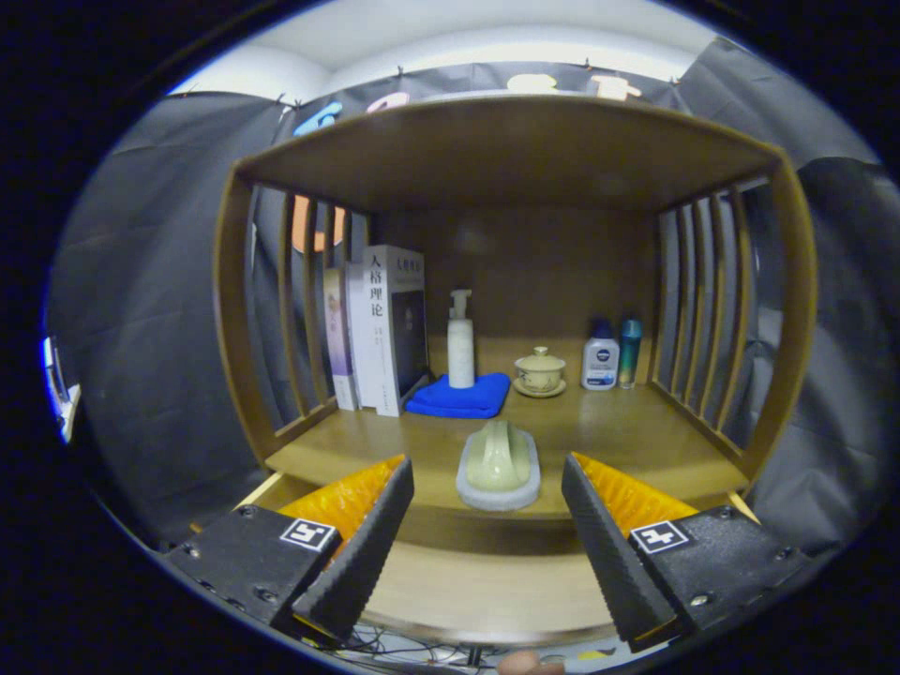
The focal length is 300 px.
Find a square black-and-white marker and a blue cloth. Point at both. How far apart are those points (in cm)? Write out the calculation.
Square black-and-white marker: pixel (306, 532), depth ≈ 5.8 cm
Blue cloth: pixel (443, 401), depth ≈ 42.0 cm
Offset in the image plane ≈ 3.4 cm
Depth offset = 42.0 − 5.8 = 36.2 cm
Total distance = √(offset in the image plane² + depth offset²) = √(3.4² + 36.2²) = 36.4 cm
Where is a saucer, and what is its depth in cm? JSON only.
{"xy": [539, 395], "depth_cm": 46.9}
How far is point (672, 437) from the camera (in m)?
0.316
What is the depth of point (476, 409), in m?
0.409
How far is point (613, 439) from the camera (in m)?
0.333
